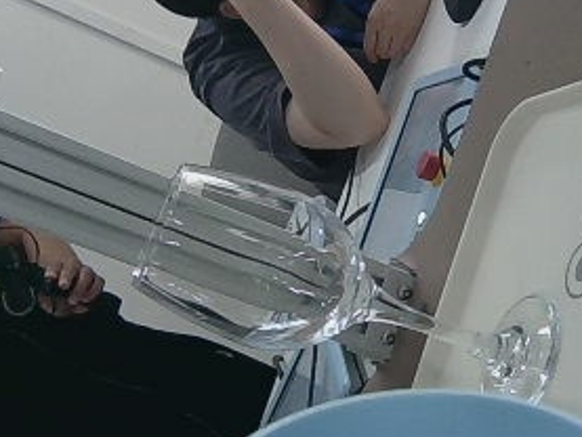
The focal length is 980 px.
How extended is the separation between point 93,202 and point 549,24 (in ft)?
1.043

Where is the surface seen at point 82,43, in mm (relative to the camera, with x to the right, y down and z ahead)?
(-535, -454, 2556)

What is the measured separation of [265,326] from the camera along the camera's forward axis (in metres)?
0.450

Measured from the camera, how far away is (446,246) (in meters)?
0.648

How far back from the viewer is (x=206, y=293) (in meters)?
0.444

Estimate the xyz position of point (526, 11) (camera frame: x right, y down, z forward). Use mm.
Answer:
(167, -148, 682)

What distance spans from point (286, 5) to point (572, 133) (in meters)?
0.804

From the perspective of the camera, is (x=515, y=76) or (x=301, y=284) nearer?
(x=301, y=284)

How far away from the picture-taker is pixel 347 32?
1482 millimetres

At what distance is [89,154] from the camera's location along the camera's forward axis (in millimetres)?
629

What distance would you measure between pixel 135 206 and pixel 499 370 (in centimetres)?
26.0

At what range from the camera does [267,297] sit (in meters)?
0.444

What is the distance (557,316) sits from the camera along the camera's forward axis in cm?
47.9

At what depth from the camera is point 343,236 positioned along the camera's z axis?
45.7 centimetres

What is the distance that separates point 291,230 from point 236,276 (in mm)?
32

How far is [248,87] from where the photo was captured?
142.6 centimetres

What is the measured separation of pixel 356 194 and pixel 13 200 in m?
0.711

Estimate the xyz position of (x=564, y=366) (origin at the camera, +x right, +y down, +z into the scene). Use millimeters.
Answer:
(129, 70, 456)

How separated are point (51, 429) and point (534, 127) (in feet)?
3.585
